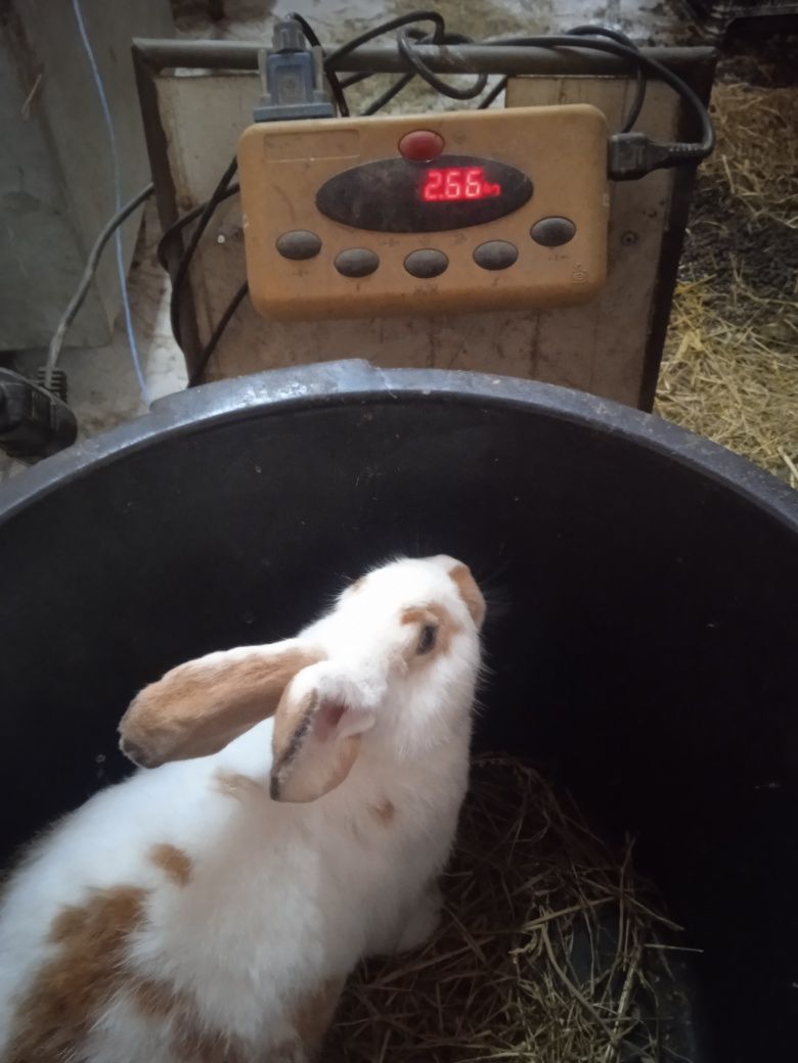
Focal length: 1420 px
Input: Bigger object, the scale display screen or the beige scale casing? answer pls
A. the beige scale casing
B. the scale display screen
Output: A. the beige scale casing
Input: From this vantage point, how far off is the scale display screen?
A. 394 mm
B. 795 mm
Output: B. 795 mm
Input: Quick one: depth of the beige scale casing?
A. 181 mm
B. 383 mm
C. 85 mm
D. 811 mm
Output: D. 811 mm
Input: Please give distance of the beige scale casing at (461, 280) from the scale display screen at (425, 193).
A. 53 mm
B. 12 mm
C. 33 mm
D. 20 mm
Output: A. 53 mm
